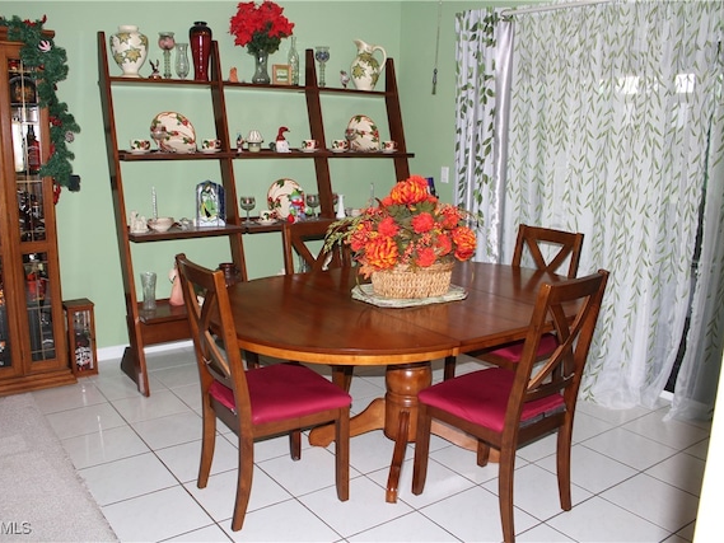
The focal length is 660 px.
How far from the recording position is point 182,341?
4.37 metres

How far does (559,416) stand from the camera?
8.09ft

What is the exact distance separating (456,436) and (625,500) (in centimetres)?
75

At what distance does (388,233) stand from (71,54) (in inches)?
95.5

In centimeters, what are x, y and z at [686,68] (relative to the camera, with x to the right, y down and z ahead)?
(156, -98, 323)

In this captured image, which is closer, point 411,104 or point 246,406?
point 246,406

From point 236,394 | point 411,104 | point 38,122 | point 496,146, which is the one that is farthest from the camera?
point 411,104

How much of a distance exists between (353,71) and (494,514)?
10.5 ft

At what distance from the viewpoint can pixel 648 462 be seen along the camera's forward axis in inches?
117

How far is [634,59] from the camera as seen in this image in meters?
3.40

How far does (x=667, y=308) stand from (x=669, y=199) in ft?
1.85

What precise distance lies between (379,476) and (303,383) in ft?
1.91

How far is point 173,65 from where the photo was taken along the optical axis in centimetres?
412

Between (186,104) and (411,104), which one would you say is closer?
(186,104)

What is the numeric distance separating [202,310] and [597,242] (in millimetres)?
2314

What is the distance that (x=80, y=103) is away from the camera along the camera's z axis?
3834 millimetres

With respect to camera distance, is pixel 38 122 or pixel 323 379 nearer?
pixel 323 379

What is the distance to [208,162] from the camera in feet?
14.1

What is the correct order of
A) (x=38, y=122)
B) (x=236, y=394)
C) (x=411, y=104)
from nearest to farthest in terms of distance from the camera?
(x=236, y=394), (x=38, y=122), (x=411, y=104)

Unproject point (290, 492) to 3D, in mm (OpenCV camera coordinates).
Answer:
(-285, 884, 2650)

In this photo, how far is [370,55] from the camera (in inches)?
182

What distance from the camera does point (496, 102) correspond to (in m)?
4.12

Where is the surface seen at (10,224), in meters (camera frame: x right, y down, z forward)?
(-1.84, -0.25, 3.45)
